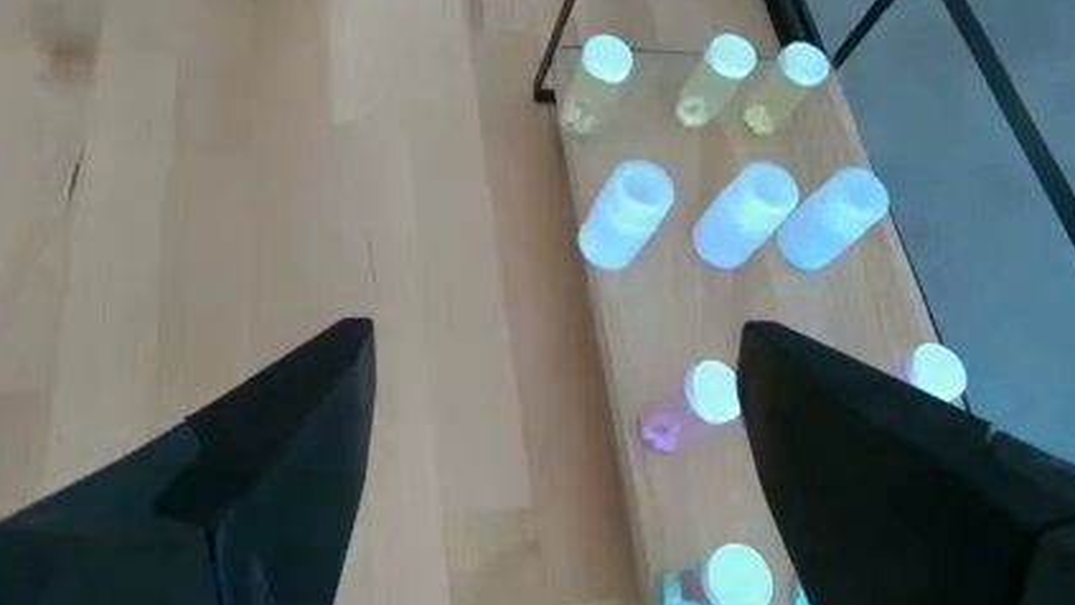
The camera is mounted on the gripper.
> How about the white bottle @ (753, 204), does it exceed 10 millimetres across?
yes
